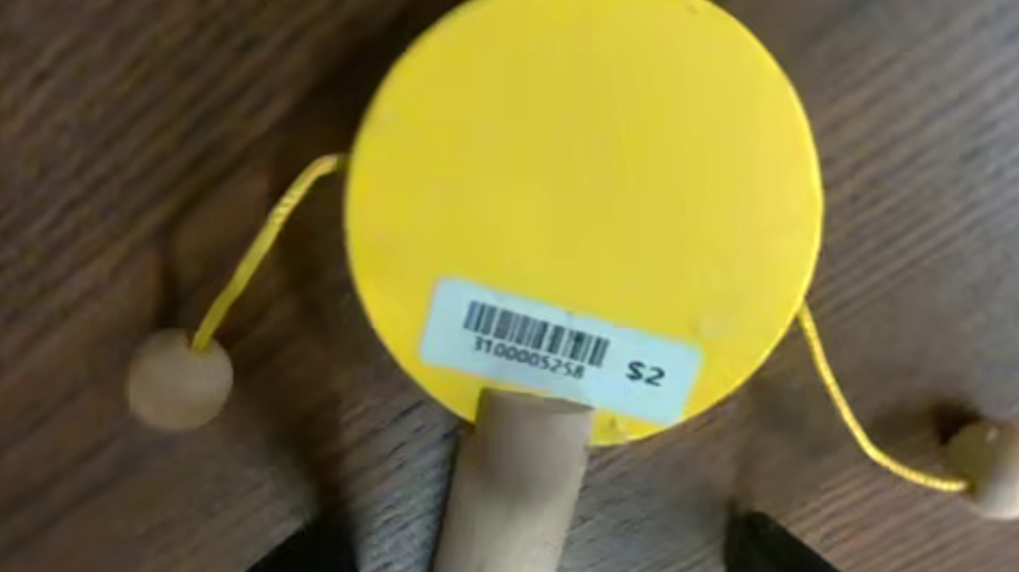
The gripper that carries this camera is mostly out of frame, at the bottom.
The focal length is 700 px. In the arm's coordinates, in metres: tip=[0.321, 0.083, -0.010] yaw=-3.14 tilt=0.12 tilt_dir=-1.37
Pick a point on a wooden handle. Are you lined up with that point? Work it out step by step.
Wooden handle: at (499, 540)
Going straight down, the gripper lands at: (539, 551)
Error right in the image ≈ -0.004 m
Error up in the image ≈ 0.010 m
Image right, in the arm's axes = (cos(yaw), sin(yaw)) = (cos(-3.14), sin(-3.14)) = (-1.000, -0.002)
Image up, in the arm's axes = (-sin(yaw), cos(yaw)) = (0.002, -1.000)
Move = error right × image right + error up × image up = -0.004 × (-1.000, -0.002) + 0.010 × (0.002, -1.000) = (0.004, -0.010) m
Target = tip + move = (0.321, 0.083) + (0.004, -0.010) = (0.325, 0.073) m
Distance to move = √(0.004² + (-0.010)²) = 0.011 m
Lined up (within 0.02 m)? 0.011 < 0.02, so yes
